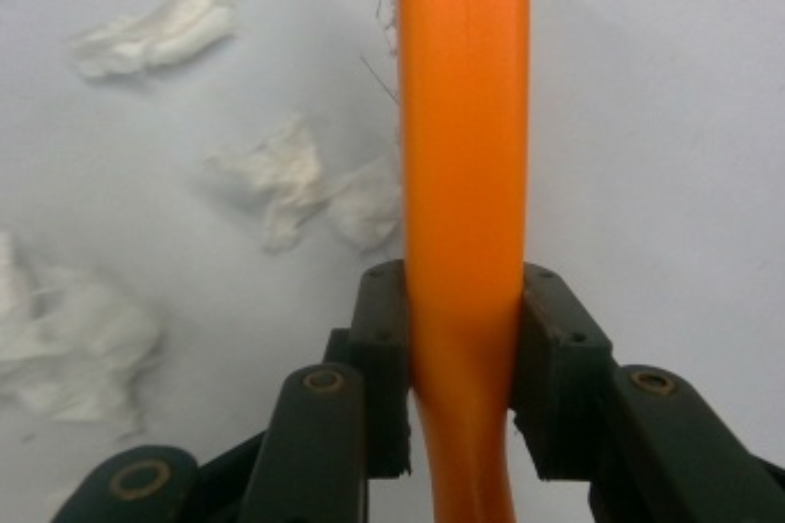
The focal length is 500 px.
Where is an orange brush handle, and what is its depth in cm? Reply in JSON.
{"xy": [462, 35], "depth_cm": 7.8}
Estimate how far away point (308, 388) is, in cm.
7.0
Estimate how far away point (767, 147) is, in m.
0.193
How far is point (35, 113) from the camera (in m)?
0.186
